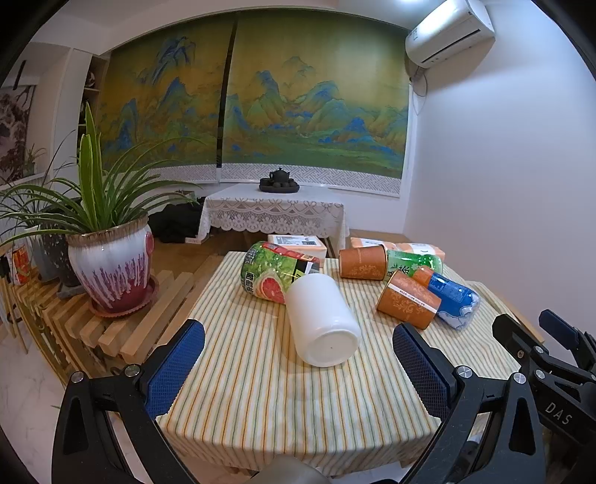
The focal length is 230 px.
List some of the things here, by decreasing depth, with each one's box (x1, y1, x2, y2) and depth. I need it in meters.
- landscape painting roller blind: [222, 9, 409, 192], 1.466 m
- black teapot: [259, 167, 299, 193], 1.316 m
- white lace tablecloth: [197, 183, 349, 254], 1.109 m
- green can: [384, 249, 443, 281], 0.410 m
- brown paper cup: [339, 245, 387, 280], 0.406 m
- green fruit-print can: [241, 242, 320, 304], 0.309 m
- brown paper cup: [377, 271, 441, 329], 0.297 m
- blue plastic bottle: [412, 266, 480, 330], 0.279 m

